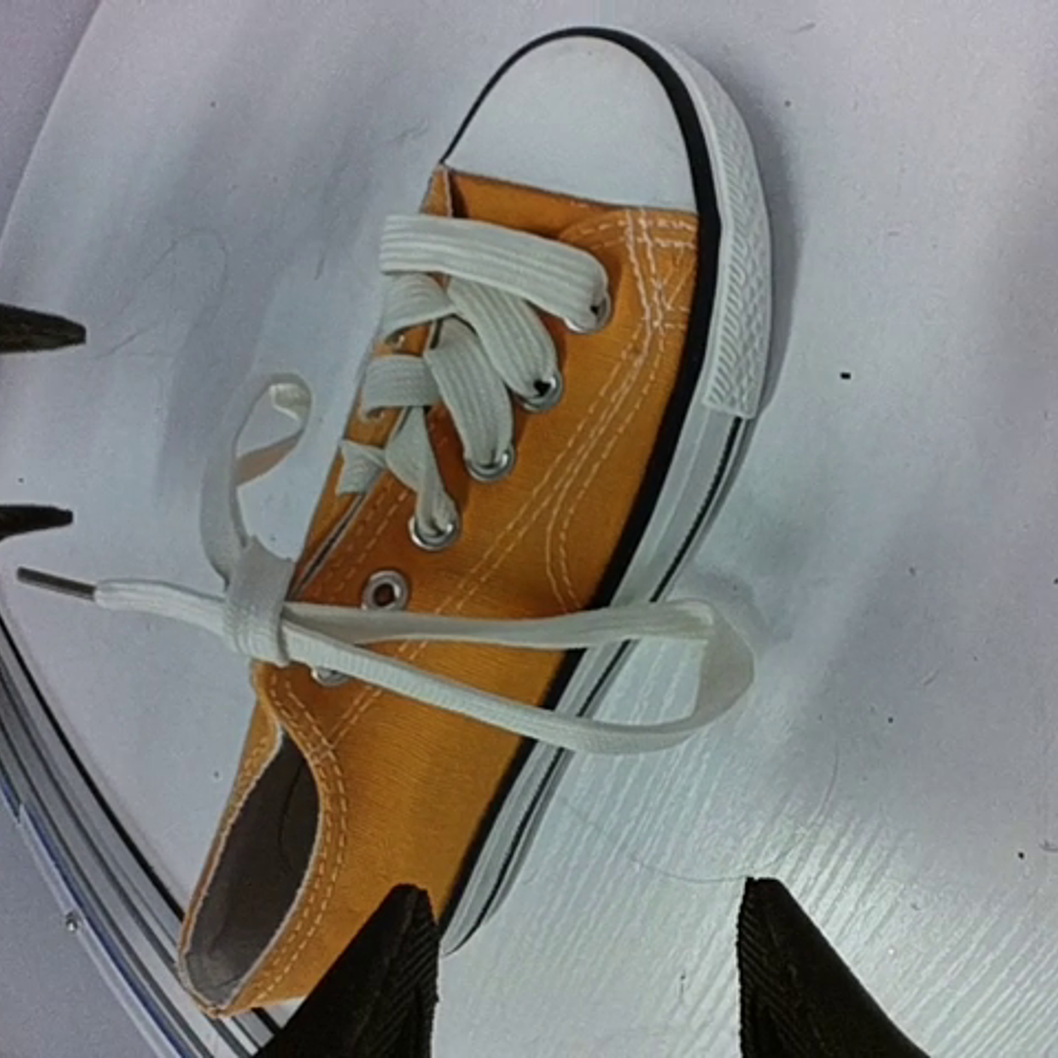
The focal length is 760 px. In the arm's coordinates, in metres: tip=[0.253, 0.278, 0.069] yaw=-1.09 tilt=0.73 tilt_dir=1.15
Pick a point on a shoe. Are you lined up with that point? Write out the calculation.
Shoe: at (563, 472)
Spot straight below the gripper: (760, 790)
Gap right in the picture ~ -0.027 m
Gap up in the picture ~ 0.066 m
Picture right, in the arm's axes = (cos(yaw), sin(yaw)) = (cos(-1.09), sin(-1.09)) = (0.462, -0.887)
Picture up, in the arm's axes = (-sin(yaw), cos(yaw)) = (0.887, 0.462)
Move = gap right * picture right + gap up * picture up = -0.027 * (0.462, -0.887) + 0.066 * (0.887, 0.462) = (0.046, 0.054) m
Target = tip + move = (0.253, 0.278) + (0.046, 0.054) = (0.299, 0.332) m
Distance to move = sqrt(0.046**2 + 0.054**2) = 0.071 m
Lined up (within 0.02 m)? 0.071 >= 0.02, so no
